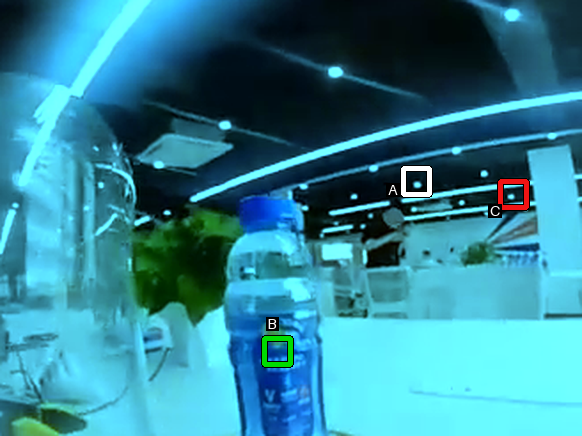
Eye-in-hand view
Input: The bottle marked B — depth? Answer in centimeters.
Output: 23cm
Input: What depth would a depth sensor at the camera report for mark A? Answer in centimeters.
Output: 522cm
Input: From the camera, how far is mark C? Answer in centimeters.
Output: 470cm
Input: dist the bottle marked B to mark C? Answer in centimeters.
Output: 550cm
